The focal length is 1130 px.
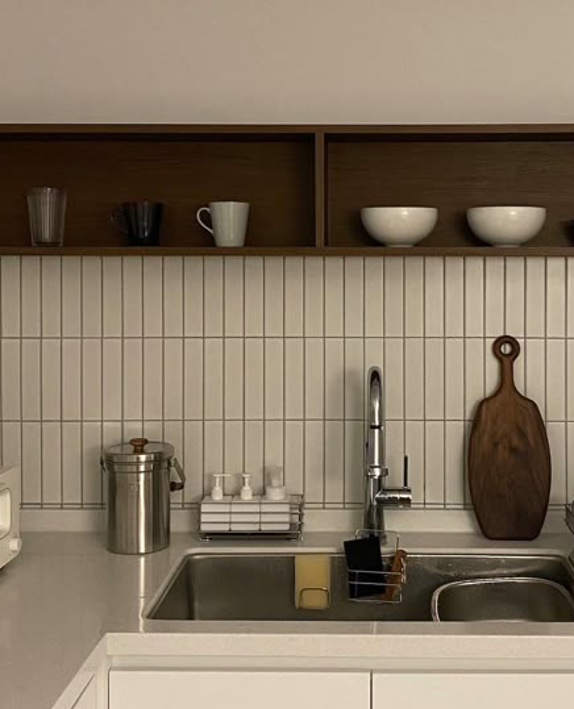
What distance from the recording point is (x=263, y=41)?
270 centimetres

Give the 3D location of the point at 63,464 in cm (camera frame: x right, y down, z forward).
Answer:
(-55, 27, 282)

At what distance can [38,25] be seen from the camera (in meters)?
2.75

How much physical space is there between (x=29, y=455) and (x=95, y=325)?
36 cm

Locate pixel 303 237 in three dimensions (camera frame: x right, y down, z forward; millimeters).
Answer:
(40, -282, 2721)

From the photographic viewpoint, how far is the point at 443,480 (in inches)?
108

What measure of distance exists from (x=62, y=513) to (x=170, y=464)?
363 millimetres

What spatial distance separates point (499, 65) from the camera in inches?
105

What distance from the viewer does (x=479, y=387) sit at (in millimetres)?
2728

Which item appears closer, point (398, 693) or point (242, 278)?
point (398, 693)

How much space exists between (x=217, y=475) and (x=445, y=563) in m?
0.59

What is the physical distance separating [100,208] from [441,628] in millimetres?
1328

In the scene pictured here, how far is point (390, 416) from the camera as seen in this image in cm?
275

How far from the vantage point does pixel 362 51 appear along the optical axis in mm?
2685

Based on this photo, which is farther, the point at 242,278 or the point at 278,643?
the point at 242,278

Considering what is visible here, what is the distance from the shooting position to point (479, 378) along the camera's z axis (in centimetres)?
273

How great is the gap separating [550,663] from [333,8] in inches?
62.1

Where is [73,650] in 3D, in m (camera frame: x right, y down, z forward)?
(-0.36, 0.49, 1.92)

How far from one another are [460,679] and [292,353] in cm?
99

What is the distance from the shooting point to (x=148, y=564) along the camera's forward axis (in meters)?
2.52

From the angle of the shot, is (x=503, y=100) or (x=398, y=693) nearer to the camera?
(x=398, y=693)
